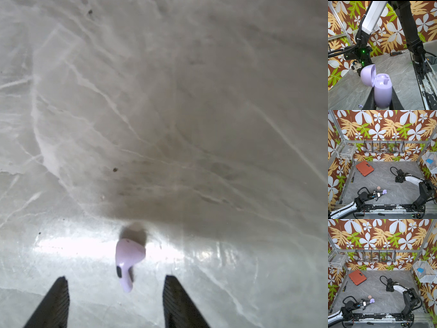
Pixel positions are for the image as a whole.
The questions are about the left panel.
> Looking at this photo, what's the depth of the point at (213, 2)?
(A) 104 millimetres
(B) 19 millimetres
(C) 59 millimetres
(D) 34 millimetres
A
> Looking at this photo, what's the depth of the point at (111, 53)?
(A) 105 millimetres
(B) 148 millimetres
A
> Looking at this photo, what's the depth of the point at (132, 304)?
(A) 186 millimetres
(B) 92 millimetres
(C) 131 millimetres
C
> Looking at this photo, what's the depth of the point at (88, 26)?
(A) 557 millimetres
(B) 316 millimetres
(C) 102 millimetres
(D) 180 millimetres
C
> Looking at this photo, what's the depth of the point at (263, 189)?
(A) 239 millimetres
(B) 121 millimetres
B
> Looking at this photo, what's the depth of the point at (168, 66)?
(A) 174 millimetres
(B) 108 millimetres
B
